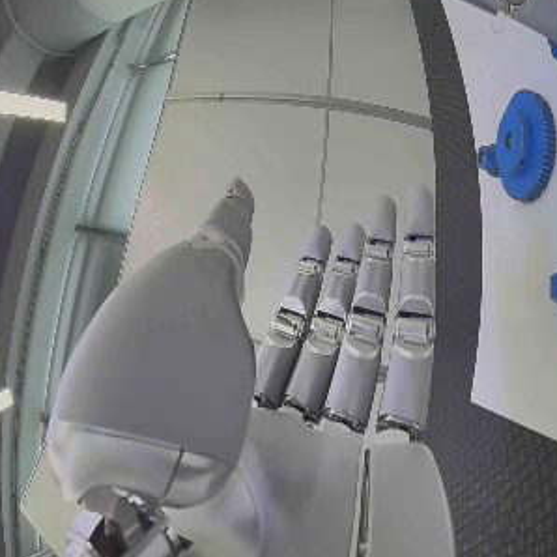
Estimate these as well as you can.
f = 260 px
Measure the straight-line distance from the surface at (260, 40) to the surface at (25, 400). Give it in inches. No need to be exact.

About 93 inches apart.

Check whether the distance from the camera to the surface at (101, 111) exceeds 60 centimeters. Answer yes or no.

Yes

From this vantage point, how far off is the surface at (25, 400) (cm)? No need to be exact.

About 113 centimeters.

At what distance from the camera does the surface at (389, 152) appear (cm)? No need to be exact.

The depth is 83 centimeters.

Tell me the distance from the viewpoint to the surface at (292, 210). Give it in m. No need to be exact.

Roughly 0.88 meters from the viewpoint.

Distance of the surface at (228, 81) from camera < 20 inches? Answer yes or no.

No

